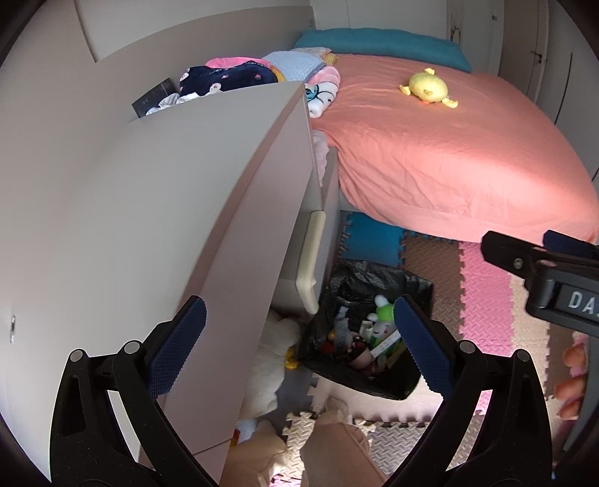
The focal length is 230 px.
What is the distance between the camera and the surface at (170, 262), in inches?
About 5.9 inches.
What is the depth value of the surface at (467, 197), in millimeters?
About 666 millimeters.
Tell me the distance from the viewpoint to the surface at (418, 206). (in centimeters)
About 76.9 centimeters.
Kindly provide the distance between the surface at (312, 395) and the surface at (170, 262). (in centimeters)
About 75.2 centimeters.
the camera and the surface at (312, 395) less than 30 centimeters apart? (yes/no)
No.
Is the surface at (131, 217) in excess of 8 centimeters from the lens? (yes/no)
Yes.
